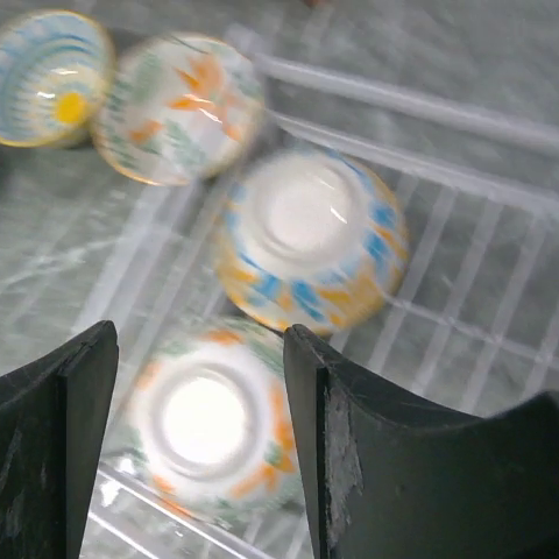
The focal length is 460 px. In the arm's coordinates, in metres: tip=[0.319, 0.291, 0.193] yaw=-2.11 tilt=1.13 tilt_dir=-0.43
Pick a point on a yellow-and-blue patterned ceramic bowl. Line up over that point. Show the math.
Yellow-and-blue patterned ceramic bowl: at (313, 235)
Where the gripper would land: (254, 349)
Offset right in the picture ≈ 0.034 m
Offset up in the picture ≈ 0.059 m
Picture right, in the arm's axes = (cos(yaw), sin(yaw)) = (cos(-2.11), sin(-2.11)) = (-0.513, -0.858)
Picture up, in the arm's axes = (-sin(yaw), cos(yaw)) = (0.858, -0.513)
Move = offset right × picture right + offset up × picture up = 0.034 × (-0.513, -0.858) + 0.059 × (0.858, -0.513) = (0.033, -0.059) m
New position = tip + move = (0.319, 0.291) + (0.033, -0.059) = (0.352, 0.232) m
Length of the move = √(0.033² + (-0.059)²) = 0.068 m
Lined up before the move (within 0.02 m)? 0.068 ≥ 0.02, so no
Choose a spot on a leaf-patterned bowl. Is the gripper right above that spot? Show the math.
Leaf-patterned bowl: at (178, 117)
Where the gripper would land: (254, 349)
Offset right in the picture ≈ -0.071 m
Offset up in the picture ≈ 0.195 m
Picture right, in the arm's axes = (cos(yaw), sin(yaw)) = (cos(-2.11), sin(-2.11)) = (-0.513, -0.858)
Picture up, in the arm's axes = (-sin(yaw), cos(yaw)) = (0.858, -0.513)
Move = offset right × picture right + offset up × picture up = -0.071 × (-0.513, -0.858) + 0.195 × (0.858, -0.513) = (0.204, -0.039) m
New position = tip + move = (0.319, 0.291) + (0.204, -0.039) = (0.523, 0.252) m
Length of the move = √(0.204² + (-0.039)²) = 0.208 m
Lined up (within 0.02 m)? 0.208 ≥ 0.02, so no
